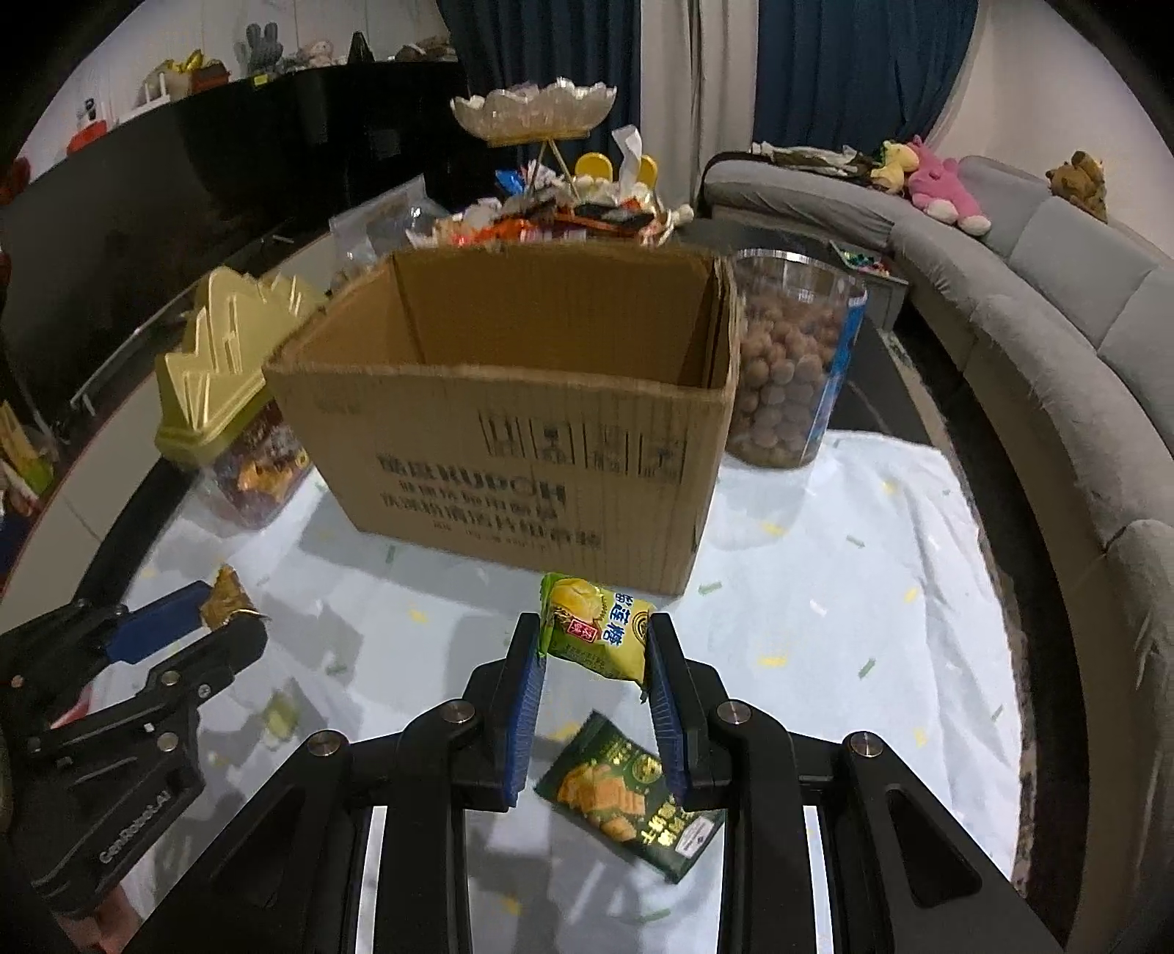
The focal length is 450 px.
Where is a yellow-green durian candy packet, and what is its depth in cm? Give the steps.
Location: (595, 624)
Edges: (581, 665), (608, 588)
Size in pixels = sqrt((608 - 581)**2 + (665 - 588)**2) = 82 px
Real size ~ 2.1 cm
Distance from the camera = focal length * real size / size in pixels = 450 * 2.1 / 82 = 11.5 cm
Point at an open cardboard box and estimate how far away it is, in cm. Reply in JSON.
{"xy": [514, 441], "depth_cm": 18.0}
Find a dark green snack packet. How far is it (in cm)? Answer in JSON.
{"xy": [630, 797], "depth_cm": 18.0}
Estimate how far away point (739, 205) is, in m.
1.376
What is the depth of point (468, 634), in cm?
25.0
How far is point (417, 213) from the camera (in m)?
0.479
